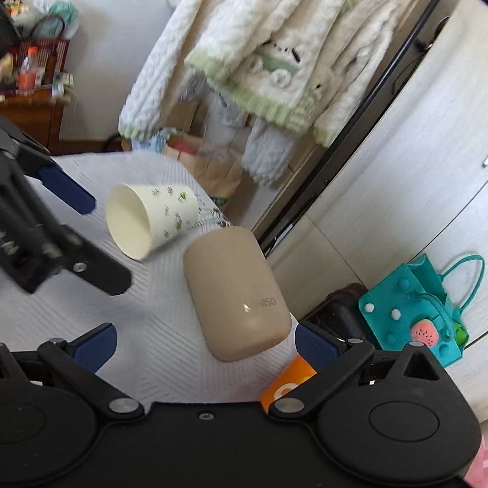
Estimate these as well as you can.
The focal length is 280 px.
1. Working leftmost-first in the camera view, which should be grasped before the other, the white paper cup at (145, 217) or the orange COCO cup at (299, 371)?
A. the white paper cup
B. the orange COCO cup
A
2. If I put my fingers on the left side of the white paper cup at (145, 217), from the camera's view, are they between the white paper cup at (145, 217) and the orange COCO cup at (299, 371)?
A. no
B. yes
A
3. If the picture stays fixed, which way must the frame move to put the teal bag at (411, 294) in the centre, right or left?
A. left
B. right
B
